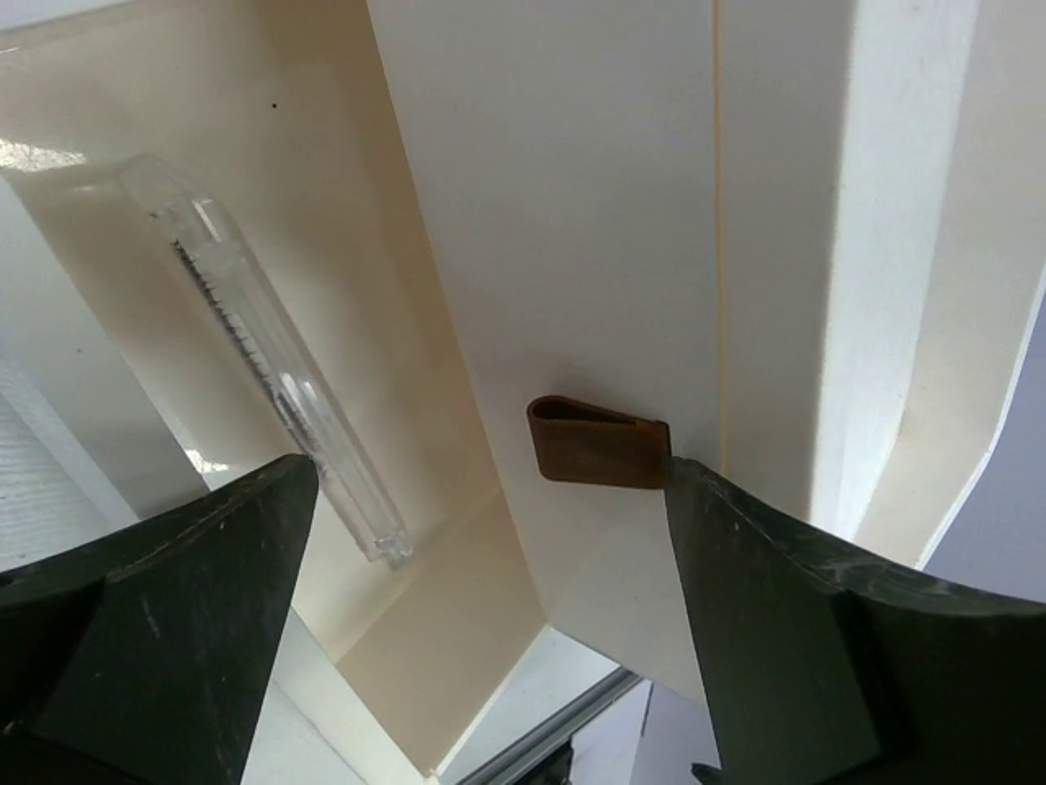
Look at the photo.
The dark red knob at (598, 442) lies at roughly 15.5 centimetres from the camera.
